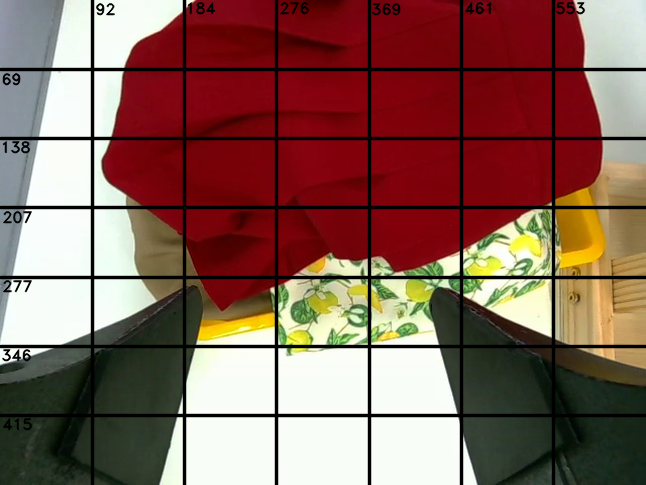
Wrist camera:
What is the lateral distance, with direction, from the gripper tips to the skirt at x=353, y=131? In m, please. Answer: 0.020 m to the right
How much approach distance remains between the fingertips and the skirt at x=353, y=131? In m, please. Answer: 0.137 m
